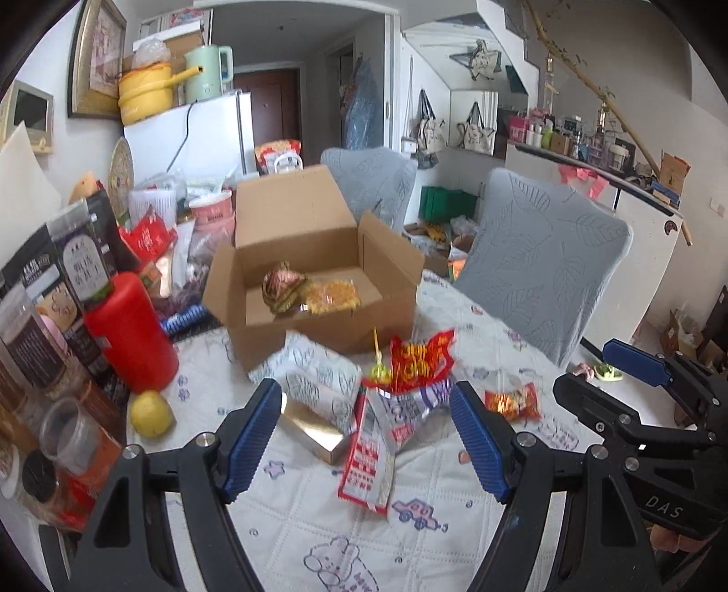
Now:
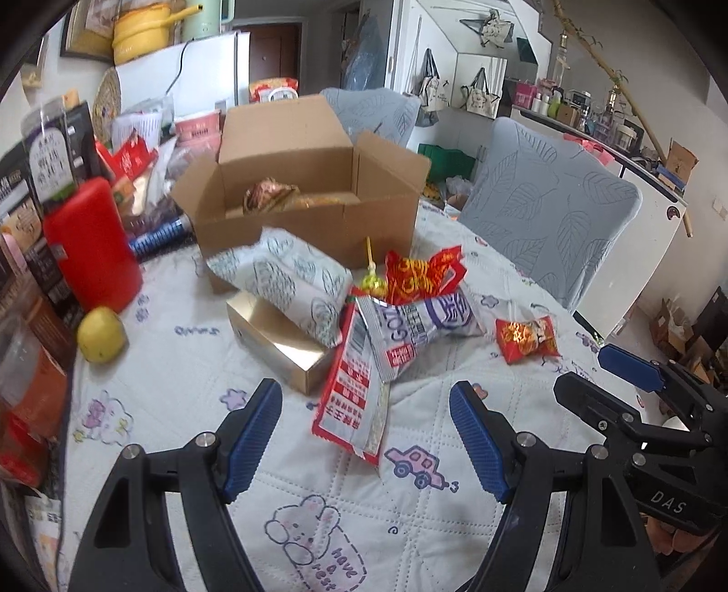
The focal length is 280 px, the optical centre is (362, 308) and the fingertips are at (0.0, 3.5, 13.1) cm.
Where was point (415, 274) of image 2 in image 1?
[414, 361]
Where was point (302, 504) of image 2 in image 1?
[331, 543]
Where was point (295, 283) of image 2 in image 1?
[319, 388]
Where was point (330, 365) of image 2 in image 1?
[348, 446]
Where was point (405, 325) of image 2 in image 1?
[405, 411]
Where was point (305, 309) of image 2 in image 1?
[328, 407]
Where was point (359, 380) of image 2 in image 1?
[370, 455]
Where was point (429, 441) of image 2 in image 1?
[426, 495]
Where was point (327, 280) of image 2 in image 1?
[342, 382]
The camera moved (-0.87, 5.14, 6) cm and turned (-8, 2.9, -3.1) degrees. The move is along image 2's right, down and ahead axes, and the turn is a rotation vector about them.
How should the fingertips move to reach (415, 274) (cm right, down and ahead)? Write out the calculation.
In image 1: (414, 361)
Lens distortion: small
With the camera's turn undone = (414, 361) rotated by (8, -2.9, 3.1) degrees = (397, 323)
Disparity in y = 323 - 274 = 49 px
Pixels from centre = 323 - 308 = 15 px
Depth = (focal length · move down - pixels from centre · move ahead) / disparity = (280 · 5.14 - 15 · 6) / 49 = (1439.2 - 90) / 49 = 1349.2 / 49 = 27.5 cm
Right of the camera = (x - centre x) · depth / focal length = (415 - 362) · 27.5 / 280 = 5.2 cm
Down from the camera = (y - centre y) · depth / focal length = (274 - 308) · 27.5 / 280 = -3.3 cm
Offset = (right, down, depth) - fingertips = (5.2, -3.3, 27.5) - (0.0, 3.5, 13.1) = (5.2, -6.8, 14.4) cm
Would closing now pinch that exact spot? no
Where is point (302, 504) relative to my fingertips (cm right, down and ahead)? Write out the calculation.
In image 1: (331, 543)
Lens distortion: too large to triangulate
Depth ≈ 14.5 cm
Right of the camera ≈ -3.9 cm
Down from the camera ≈ 12.6 cm
Offset = (right, down, depth) - fingertips = (-3.9, 12.6, 14.5) - (0.0, 3.5, 13.1) = (-3.9, 9.1, 1.4) cm
Would closing now pinch that exact spot? no
